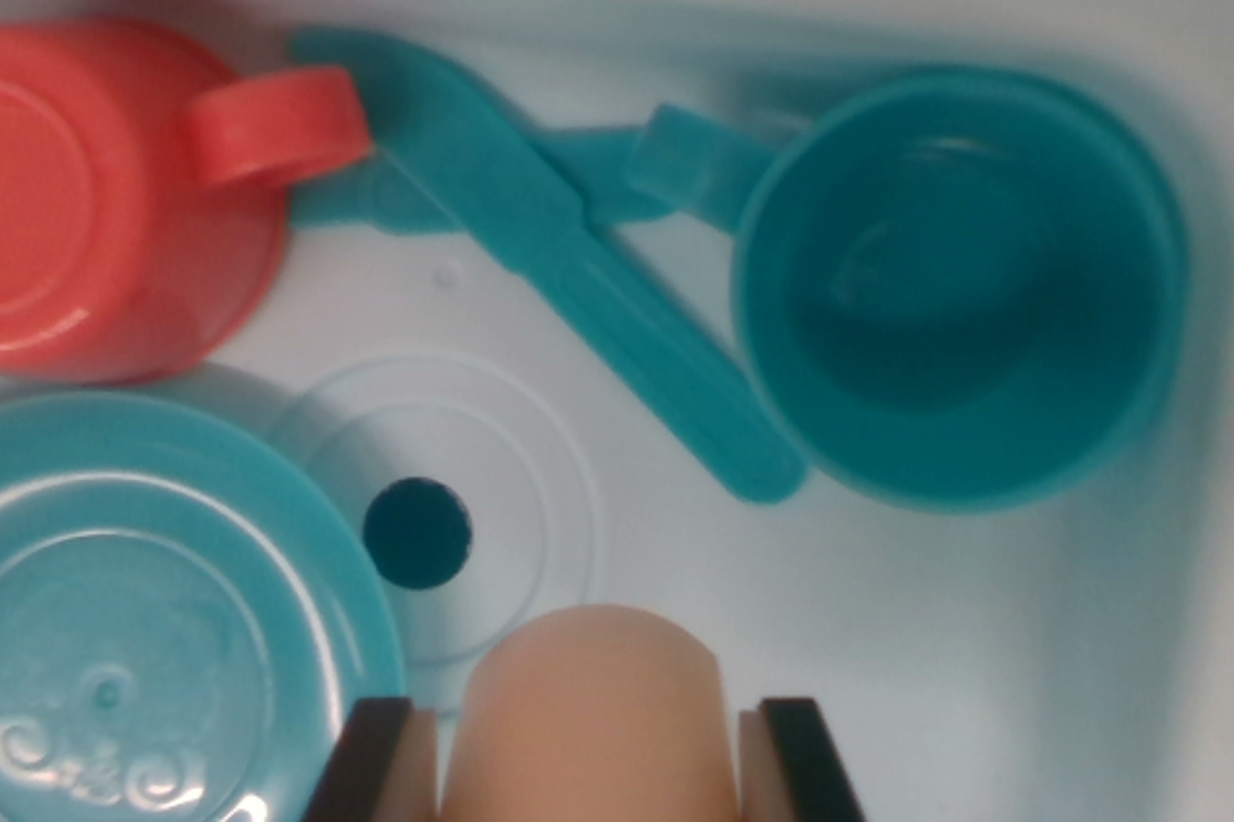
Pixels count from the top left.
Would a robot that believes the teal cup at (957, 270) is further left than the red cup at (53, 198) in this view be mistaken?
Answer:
yes
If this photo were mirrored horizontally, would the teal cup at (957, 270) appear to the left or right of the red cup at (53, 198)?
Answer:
left
